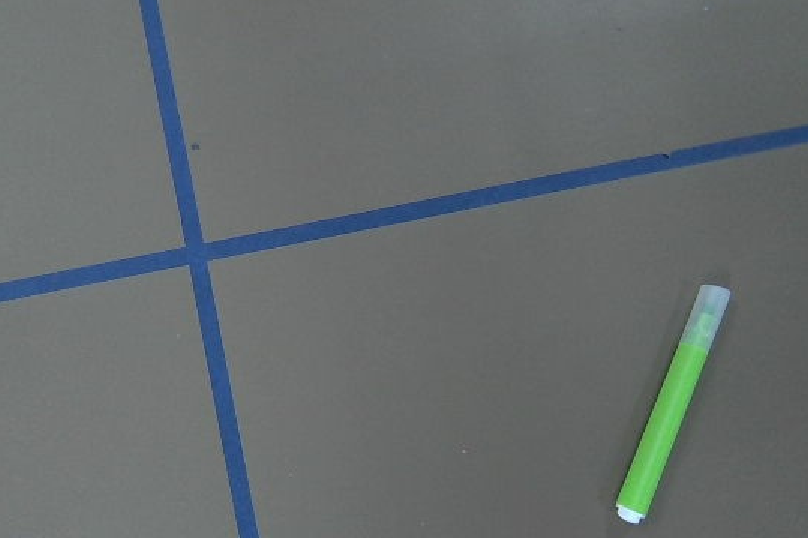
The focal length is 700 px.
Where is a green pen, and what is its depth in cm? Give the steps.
Location: (672, 405)
Edge pixels: (626, 520), (717, 285)
Apparent size = √((717 − 626)² + (520 − 285)²) = 252 px
True size ≈ 13.5 cm
Distance from the camera = focal length × true size / apparent size = 700 × 13.5 / 252 = 37.5 cm
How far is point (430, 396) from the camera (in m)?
0.380
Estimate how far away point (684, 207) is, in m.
0.391
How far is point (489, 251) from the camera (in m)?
0.387
